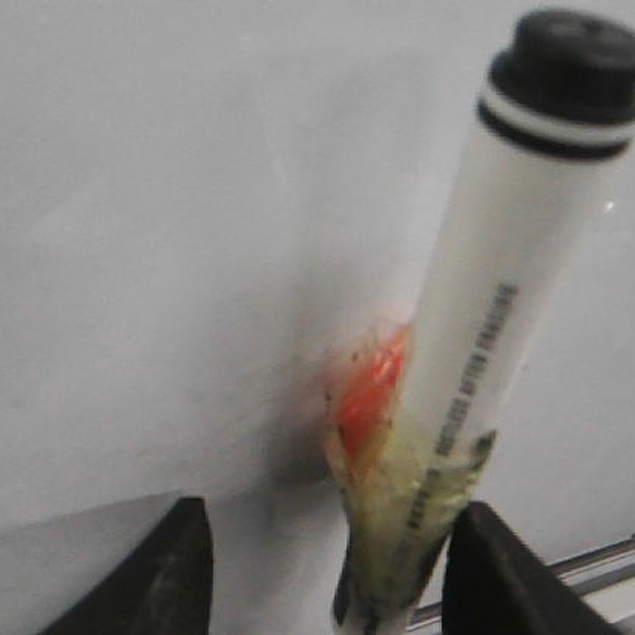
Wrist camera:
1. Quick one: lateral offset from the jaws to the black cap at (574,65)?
Approximately 21 mm right.
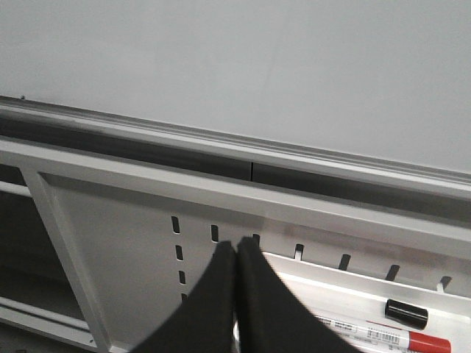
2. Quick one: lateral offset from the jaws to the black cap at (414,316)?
Approximately 152 mm right.
